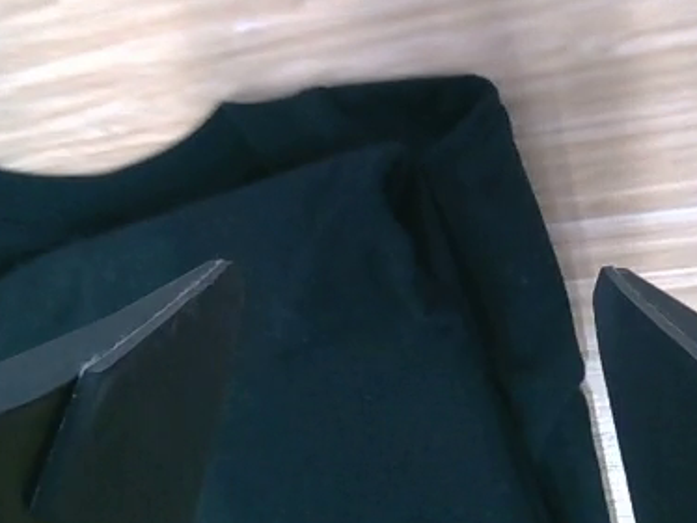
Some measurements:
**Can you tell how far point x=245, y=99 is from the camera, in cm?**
Around 23.8 centimetres

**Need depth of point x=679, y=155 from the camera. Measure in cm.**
Around 19.0 centimetres

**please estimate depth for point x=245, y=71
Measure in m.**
Around 0.236 metres

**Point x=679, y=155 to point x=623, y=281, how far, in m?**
Around 0.079 metres

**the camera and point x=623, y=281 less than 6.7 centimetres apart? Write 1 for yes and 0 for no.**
0

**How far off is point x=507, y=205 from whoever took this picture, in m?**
Around 0.203 metres

